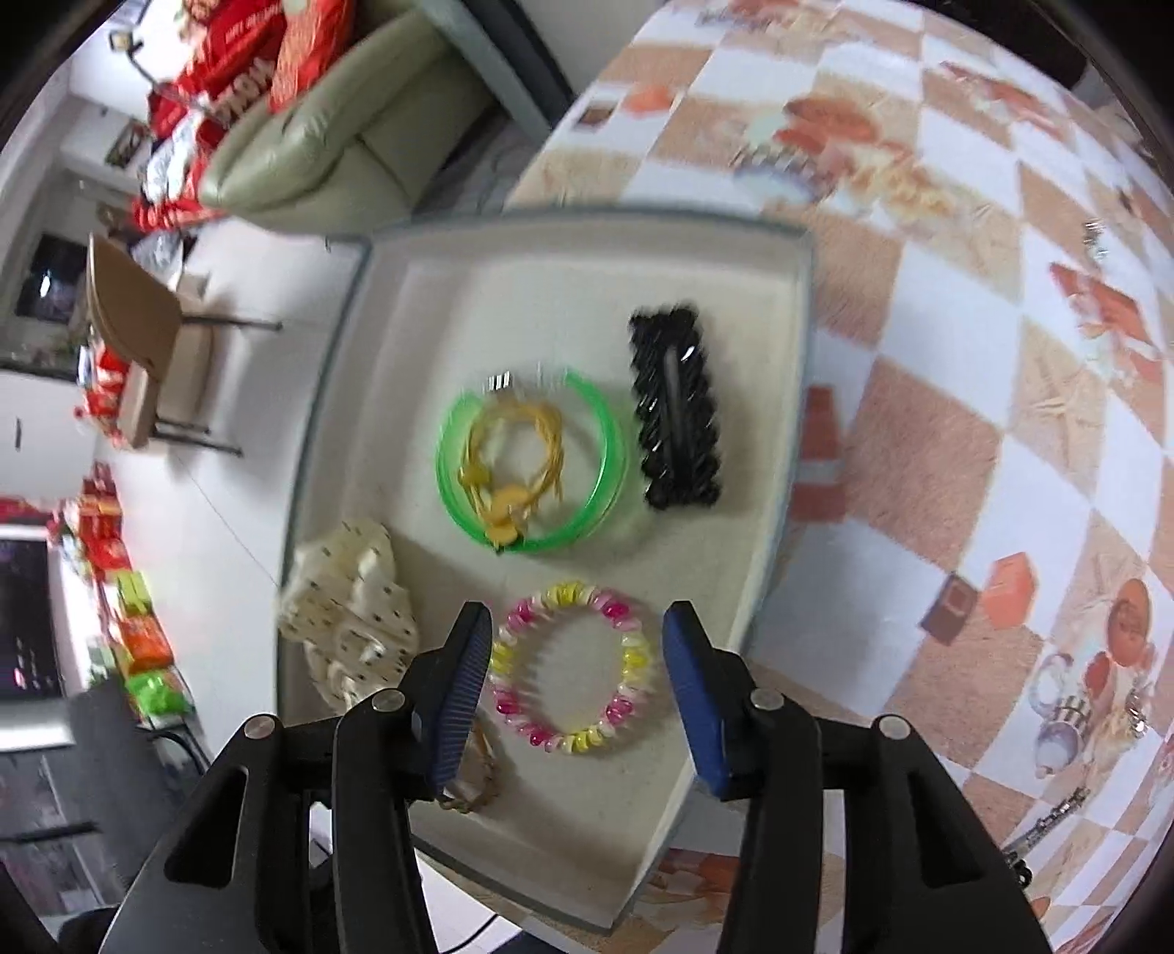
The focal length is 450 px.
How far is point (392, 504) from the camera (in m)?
0.206
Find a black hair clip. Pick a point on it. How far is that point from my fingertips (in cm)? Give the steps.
Where the fingertips would meet: pixel (579, 626), depth ≈ 12.9 cm
Black hair clip: pixel (676, 419), depth ≈ 15.6 cm
Forward = object depth − fingertip depth = 15.6 − 12.9 = 2.7 cm
Right of the fingertips ≈ 3.4 cm
Down from the fingertips ≈ -6.5 cm
Straight-line distance = √(forward² + right² + down²) = √(2.7² + 3.4² + (-6.5)²) = 7.8 cm
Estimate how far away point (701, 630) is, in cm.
10.0
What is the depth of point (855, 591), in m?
0.139
